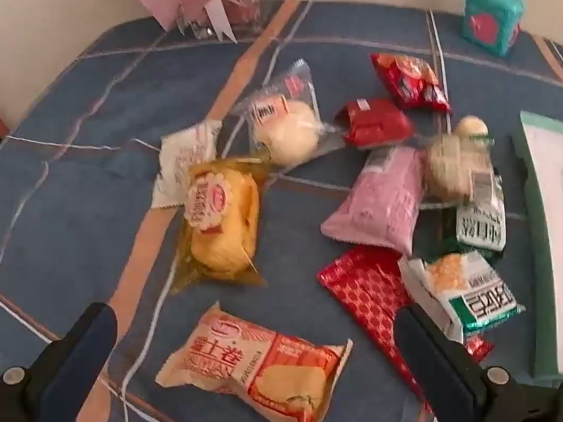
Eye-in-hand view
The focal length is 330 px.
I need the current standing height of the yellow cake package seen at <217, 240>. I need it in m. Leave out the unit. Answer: 0.043
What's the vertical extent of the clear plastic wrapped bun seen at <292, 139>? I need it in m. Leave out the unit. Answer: 0.041
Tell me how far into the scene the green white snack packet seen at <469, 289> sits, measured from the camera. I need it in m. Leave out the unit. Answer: 0.153
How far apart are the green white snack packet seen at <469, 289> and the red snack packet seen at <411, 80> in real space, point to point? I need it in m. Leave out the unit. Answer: 0.184
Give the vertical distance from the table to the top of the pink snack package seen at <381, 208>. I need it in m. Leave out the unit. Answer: 0.033
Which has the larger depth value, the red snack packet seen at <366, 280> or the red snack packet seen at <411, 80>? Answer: red snack packet seen at <411, 80>
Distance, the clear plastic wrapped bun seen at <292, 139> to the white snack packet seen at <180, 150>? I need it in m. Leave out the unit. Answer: 0.104
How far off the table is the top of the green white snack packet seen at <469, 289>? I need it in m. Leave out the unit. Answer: 0.042
